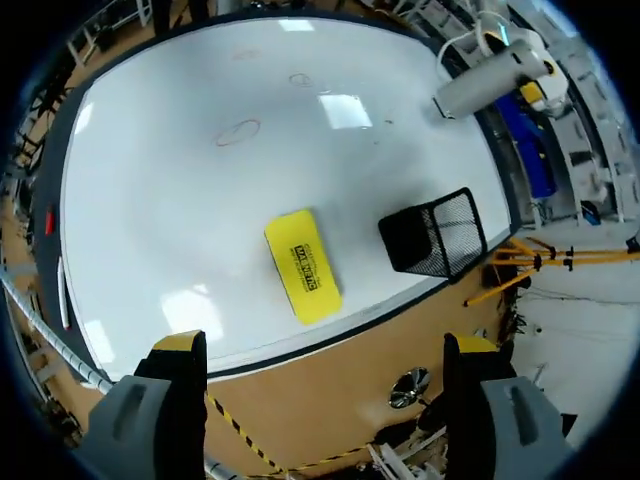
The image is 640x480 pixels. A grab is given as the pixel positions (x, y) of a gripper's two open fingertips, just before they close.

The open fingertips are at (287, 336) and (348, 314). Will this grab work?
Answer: No

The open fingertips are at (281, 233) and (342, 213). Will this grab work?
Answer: No

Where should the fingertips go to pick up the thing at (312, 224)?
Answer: [[270, 279], [331, 256]]

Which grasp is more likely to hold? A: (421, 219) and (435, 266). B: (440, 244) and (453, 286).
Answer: B

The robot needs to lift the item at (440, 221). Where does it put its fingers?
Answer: [[418, 200], [441, 281]]

